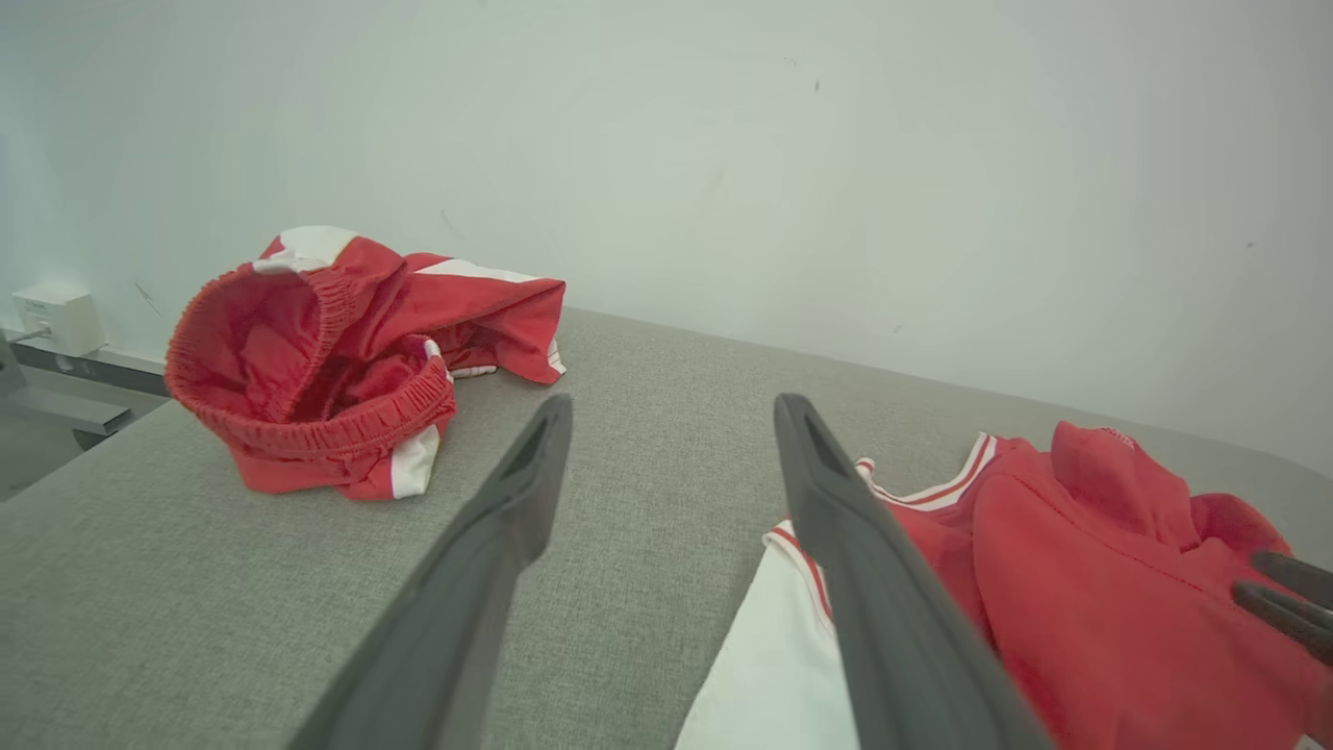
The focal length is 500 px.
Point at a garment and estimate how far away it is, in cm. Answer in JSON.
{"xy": [326, 342], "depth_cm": 22.3}
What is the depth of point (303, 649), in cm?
18.0
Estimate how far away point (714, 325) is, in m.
0.645
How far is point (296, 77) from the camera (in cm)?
54.1
